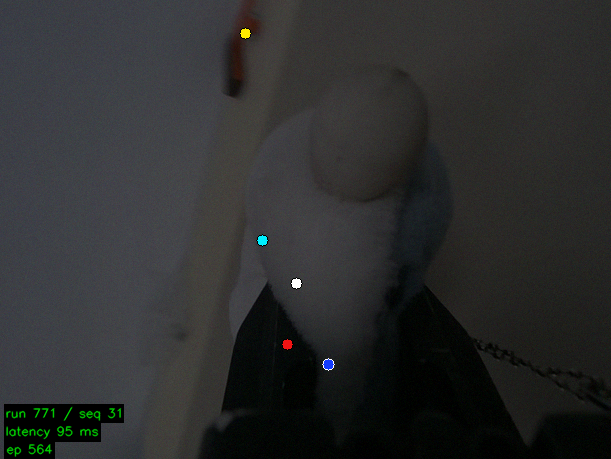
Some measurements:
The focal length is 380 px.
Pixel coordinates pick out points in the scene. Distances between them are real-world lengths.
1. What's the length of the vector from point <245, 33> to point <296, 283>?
Close to 22.2 inches.
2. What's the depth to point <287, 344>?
That's 2.4 inches.
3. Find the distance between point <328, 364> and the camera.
2.4 inches.
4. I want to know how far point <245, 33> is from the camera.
21.1 inches.
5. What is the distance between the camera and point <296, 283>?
2.4 inches from the camera.
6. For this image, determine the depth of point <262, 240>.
It's roughly 2.6 inches from the lens.
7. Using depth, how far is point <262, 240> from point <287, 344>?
About 0.7 inches apart.
